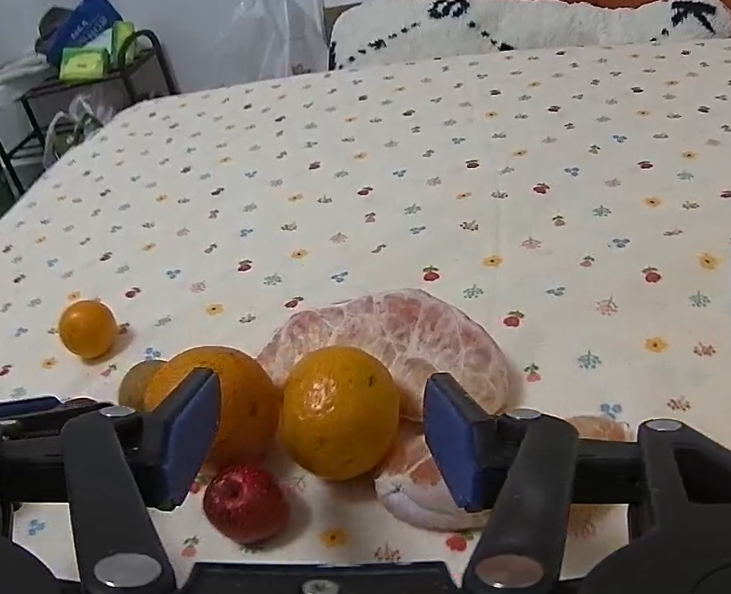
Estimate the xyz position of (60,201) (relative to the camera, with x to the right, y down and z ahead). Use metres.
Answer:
(-0.206, -0.061, 0.402)

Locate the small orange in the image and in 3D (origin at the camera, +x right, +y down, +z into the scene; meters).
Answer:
[86, 327], at (-0.118, 0.015, 0.261)

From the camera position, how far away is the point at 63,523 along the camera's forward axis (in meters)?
0.203

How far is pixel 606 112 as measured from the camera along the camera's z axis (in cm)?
34.3

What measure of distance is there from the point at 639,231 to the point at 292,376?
0.161 m

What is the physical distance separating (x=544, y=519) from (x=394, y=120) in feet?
1.127

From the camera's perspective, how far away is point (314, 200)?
33.2cm

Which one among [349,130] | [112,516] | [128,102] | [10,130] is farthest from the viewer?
[10,130]

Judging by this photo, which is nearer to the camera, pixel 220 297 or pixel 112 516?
pixel 112 516

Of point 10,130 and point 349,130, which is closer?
point 349,130

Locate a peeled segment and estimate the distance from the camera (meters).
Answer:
[420, 482], 0.174 meters

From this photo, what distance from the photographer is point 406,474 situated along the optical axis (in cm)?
18.0

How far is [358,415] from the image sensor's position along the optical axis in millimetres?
183

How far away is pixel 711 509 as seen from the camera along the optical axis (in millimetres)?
66

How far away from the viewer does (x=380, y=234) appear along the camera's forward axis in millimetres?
296

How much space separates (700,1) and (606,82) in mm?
292

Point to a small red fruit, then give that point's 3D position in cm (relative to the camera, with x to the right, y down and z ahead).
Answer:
(246, 503), at (-3.4, 6.1, 18.1)

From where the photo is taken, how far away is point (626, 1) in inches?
25.86

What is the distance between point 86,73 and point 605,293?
69.50 inches

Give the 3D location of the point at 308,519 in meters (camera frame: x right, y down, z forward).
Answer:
(-0.017, 0.069, 0.193)
